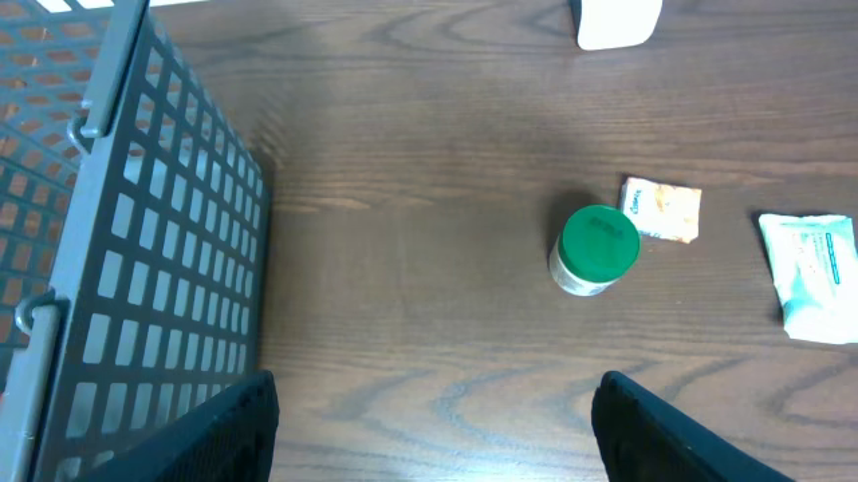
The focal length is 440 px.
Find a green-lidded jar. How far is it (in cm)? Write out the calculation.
Pixel: (597, 247)
Endpoints: (566, 225), (619, 278)
Apparent size = √((619 - 566)² + (278 - 225)²) = 75 px
Real size ≈ 6.2 cm
Distance from the camera = focal length · real size / apparent size = 440 · 6.2 / 75 = 36.4 cm
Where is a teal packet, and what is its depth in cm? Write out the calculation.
Pixel: (811, 240)
Endpoints: (808, 217), (808, 340)
Apparent size = 340 - 217 = 123 px
Real size ≈ 12.1 cm
Distance from the camera = focal length · real size / apparent size = 440 · 12.1 / 123 = 43.3 cm
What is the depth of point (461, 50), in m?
0.553
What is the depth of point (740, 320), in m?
0.422
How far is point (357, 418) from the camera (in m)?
0.428
